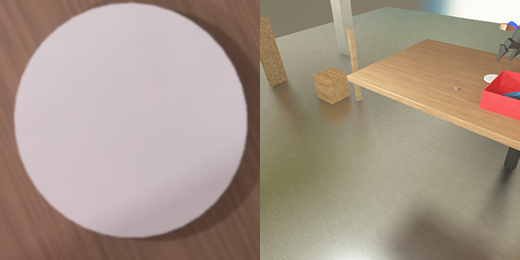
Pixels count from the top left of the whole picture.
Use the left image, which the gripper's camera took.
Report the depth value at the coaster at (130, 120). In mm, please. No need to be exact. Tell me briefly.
Maybe 207 mm.
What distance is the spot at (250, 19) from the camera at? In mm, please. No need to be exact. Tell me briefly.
Its depth is about 201 mm.
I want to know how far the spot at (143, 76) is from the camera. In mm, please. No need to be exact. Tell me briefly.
That's 205 mm.
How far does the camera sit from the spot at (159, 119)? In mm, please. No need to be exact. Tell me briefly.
Somewhere near 206 mm.
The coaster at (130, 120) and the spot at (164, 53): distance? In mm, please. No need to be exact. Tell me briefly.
~28 mm
